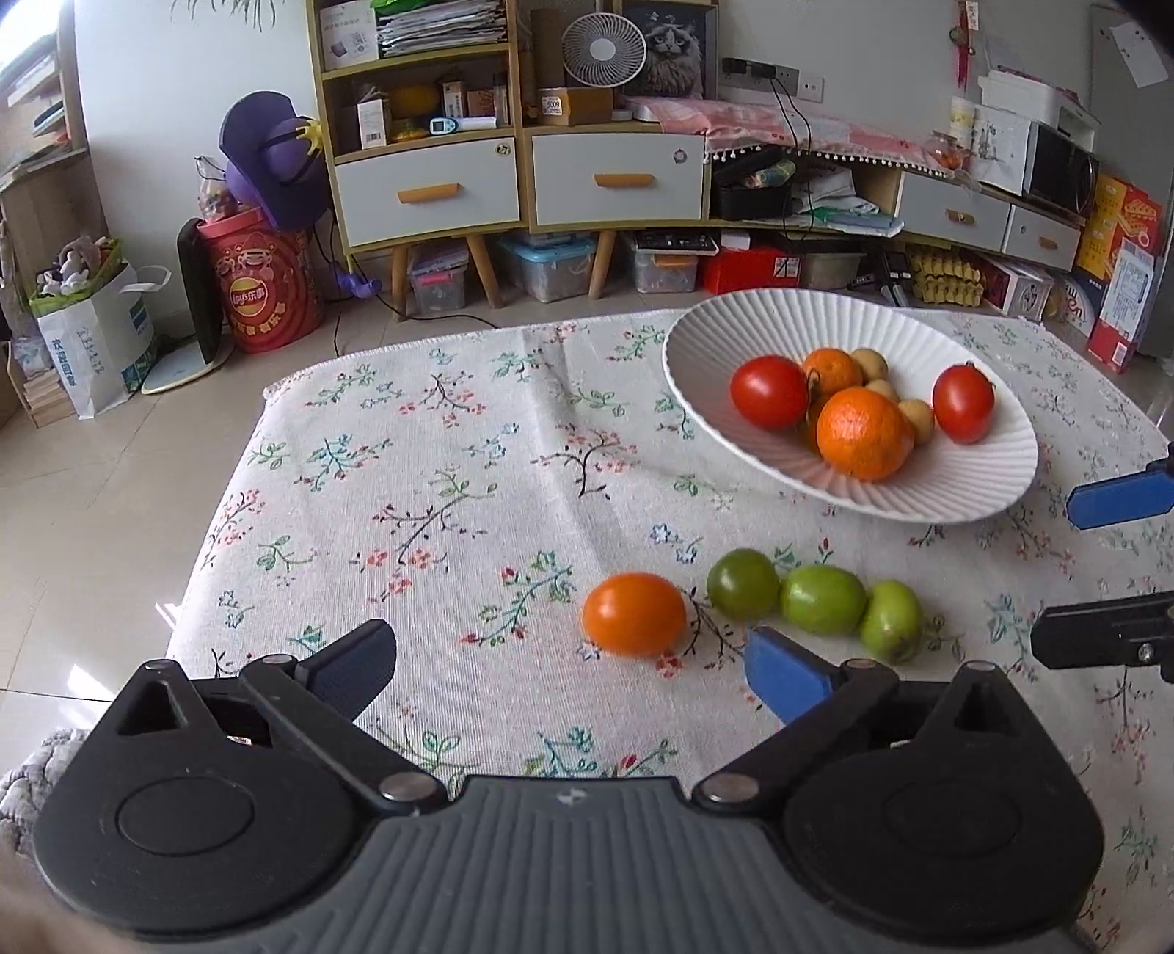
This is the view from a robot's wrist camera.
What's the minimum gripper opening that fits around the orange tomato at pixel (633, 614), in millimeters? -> 36 millimeters
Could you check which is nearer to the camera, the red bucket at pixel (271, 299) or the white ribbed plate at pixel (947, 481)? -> The white ribbed plate
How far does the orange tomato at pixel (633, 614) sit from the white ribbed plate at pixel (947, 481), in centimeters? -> 16.7 centimeters
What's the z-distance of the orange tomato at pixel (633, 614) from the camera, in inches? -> 7.1 inches
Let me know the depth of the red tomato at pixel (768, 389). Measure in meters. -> 0.232 meters
